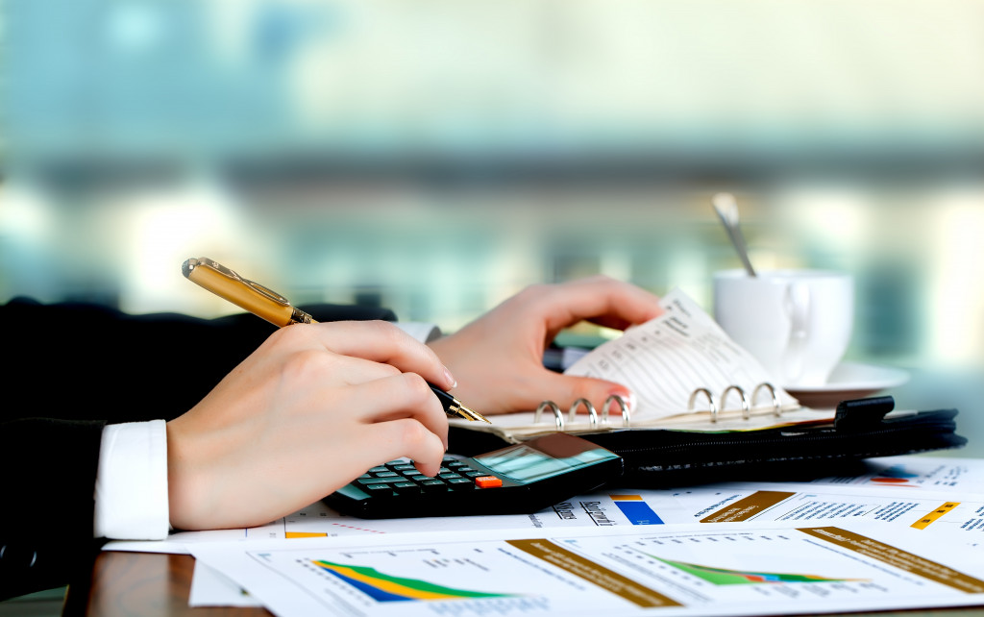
Operator: camera to the notebook at [669, 382] distance pls
Use a full sentence.
Robot: The estimated depth of the notebook at [669, 382] from the camera is 72.7 centimeters.
Operator: camera to point [117, 369] distance pls
Use a full sentence.
Robot: The estimated depth of point [117, 369] from the camera is 75.8 centimeters.
Operator: camera to the pen at [282, 313] distance pls
Use a full sentence.
Robot: The estimated depth of the pen at [282, 313] from the camera is 58.8 centimeters.
Operator: camera to the white coffee cup at [788, 320] distance pls
Use a full sentence.
Robot: The estimated depth of the white coffee cup at [788, 320] from the camera is 78.8 centimeters.
Operator: camera to the calculator at [482, 481] distance pls
Use a full sentence.
Robot: The estimated depth of the calculator at [482, 481] from the camera is 55.9 centimeters.
Operator: camera to point [356, 357] distance pls
Use a full sentence.
Robot: The estimated depth of point [356, 357] from the camera is 56.6 centimeters.
Operator: Does the camera see point [504, 328] from a shorter distance than point [197, 488]? True or false?
Robot: false
